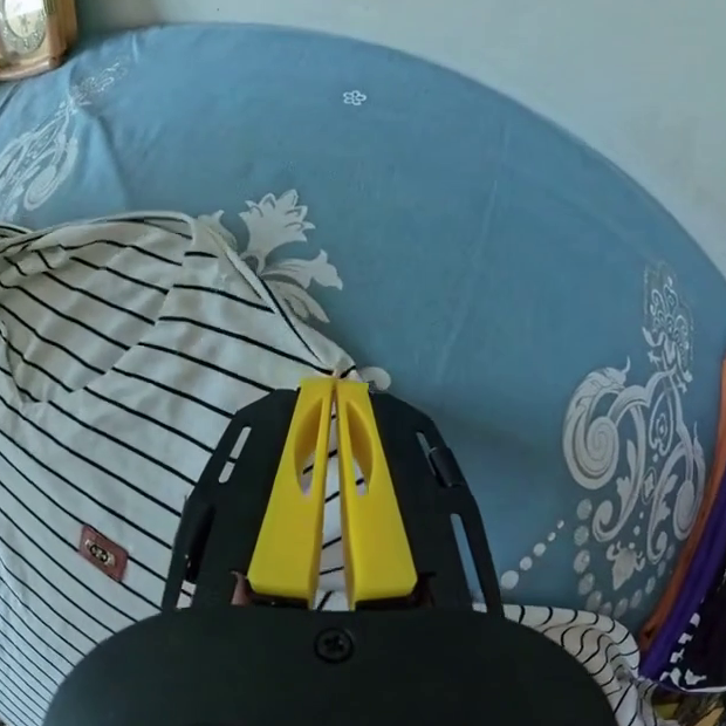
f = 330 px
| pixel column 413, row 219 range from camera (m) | 0.336 |
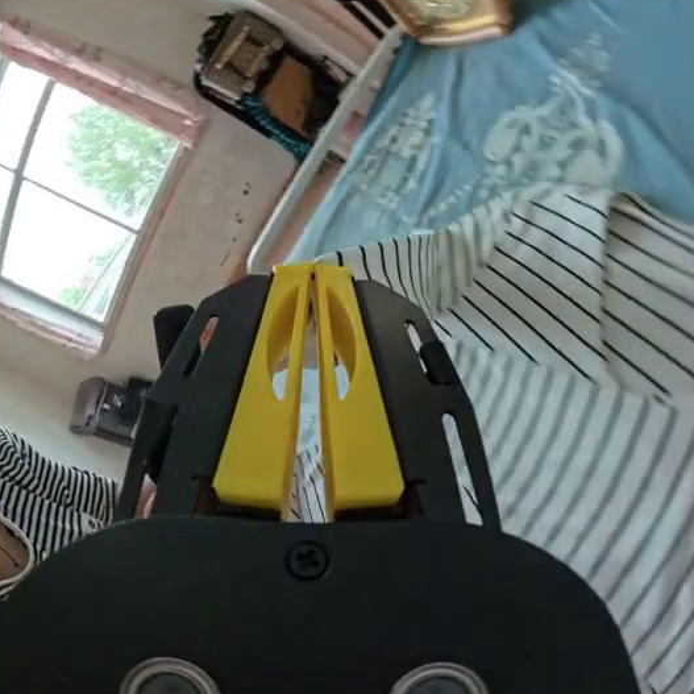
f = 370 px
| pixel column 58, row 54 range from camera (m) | 2.205 |
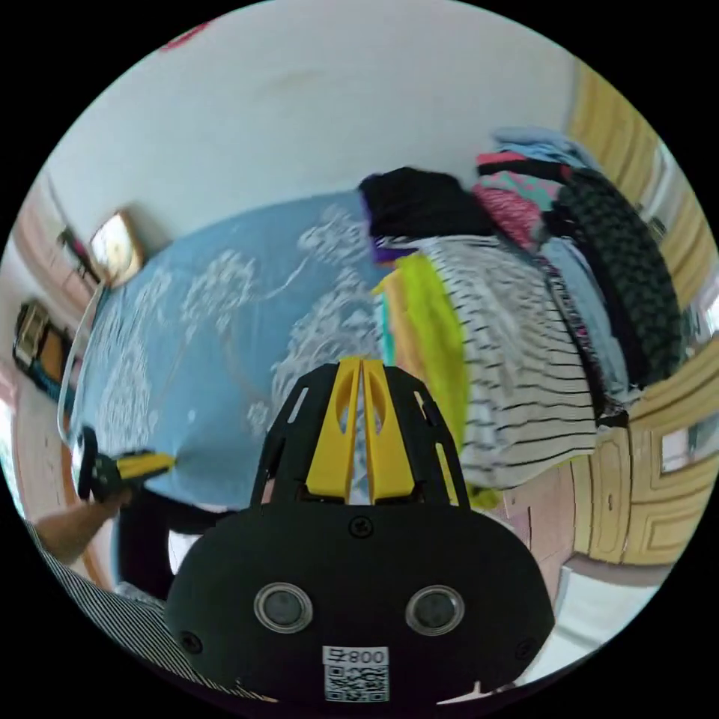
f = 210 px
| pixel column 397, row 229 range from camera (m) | 0.547 |
